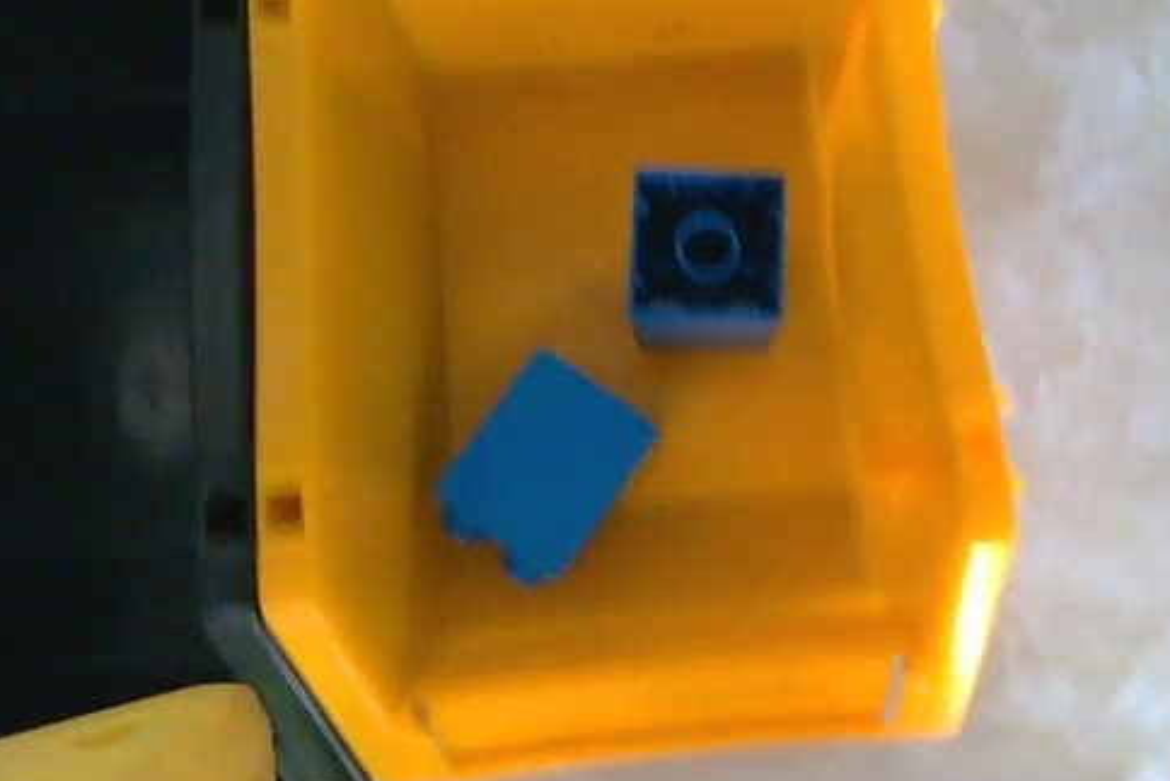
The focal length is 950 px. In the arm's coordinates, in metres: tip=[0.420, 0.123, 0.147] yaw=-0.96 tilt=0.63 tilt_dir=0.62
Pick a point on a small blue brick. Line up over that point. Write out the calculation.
Small blue brick: at (545, 467)
Where the gripper would land: (737, 640)
Gap right in the image ~ -0.039 m
Gap up in the image ~ 0.035 m
Image right, in the arm's axes = (cos(yaw), sin(yaw)) = (cos(-0.96), sin(-0.96)) = (0.574, -0.819)
Image up, in the arm's axes = (-sin(yaw), cos(yaw)) = (0.819, 0.574)
Move = gap right * image right + gap up * image up = -0.039 * (0.574, -0.819) + 0.035 * (0.819, 0.574) = (0.006, 0.052) m
Goal = tip + move = (0.420, 0.123) + (0.006, 0.052) = (0.426, 0.175) m
Distance to move = sqrt(0.006**2 + 0.052**2) = 0.052 m
Lined up before moving (within 0.02 m)? 0.052 >= 0.02, so no
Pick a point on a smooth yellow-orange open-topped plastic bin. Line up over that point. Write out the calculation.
Smooth yellow-orange open-topped plastic bin: at (513, 13)
Where the gripper would land: (737, 640)
Gap right in the image ~ -0.050 m
Gap up in the image ~ 0.138 m
Image right, in the arm's axes = (cos(yaw), sin(yaw)) = (cos(-0.96), sin(-0.96)) = (0.574, -0.819)
Image up, in the arm's axes = (-sin(yaw), cos(yaw)) = (0.819, 0.574)
Move = gap right * image right + gap up * image up = -0.050 * (0.574, -0.819) + 0.138 * (0.819, 0.574) = (0.084, 0.120) m
Goal = tip + move = (0.420, 0.123) + (0.084, 0.120) = (0.504, 0.243) m
Distance to move = sqrt(0.084**2 + 0.120**2) = 0.146 m
Lined up before moving (within 0.02 m)? 0.146 >= 0.02, so no
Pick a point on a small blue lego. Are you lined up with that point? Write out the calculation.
Small blue lego: at (707, 281)
Where the gripper would land: (737, 640)
Gap right in the image ~ -0.006 m
Gap up in the image ~ 0.072 m
Image right, in the arm's axes = (cos(yaw), sin(yaw)) = (cos(-0.96), sin(-0.96)) = (0.574, -0.819)
Image up, in the arm's axes = (-sin(yaw), cos(yaw)) = (0.819, 0.574)
Move = gap right * image right + gap up * image up = -0.006 * (0.574, -0.819) + 0.072 * (0.819, 0.574) = (0.056, 0.046) m
Goal = tip + move = (0.420, 0.123) + (0.056, 0.046) = (0.476, 0.169) m
Distance to move = sqrt(0.056**2 + 0.046**2) = 0.072 m
Lined up (within 0.02 m)? 0.072 >= 0.02, so no
